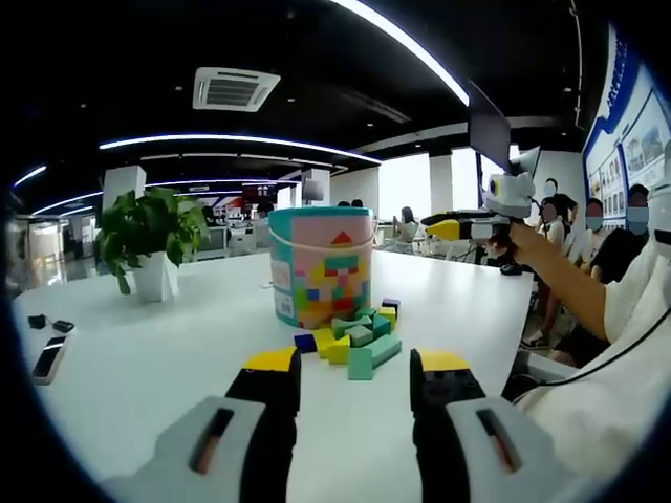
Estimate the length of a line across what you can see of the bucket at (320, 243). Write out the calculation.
Physical size ≈ 17.2 cm
Edge pixels: (271, 269), (370, 263)
Apparent size = √((370 − 271)² + (269 − 263)²) = 99 px
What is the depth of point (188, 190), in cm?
500.1
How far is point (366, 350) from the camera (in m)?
0.258
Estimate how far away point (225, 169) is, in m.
5.462
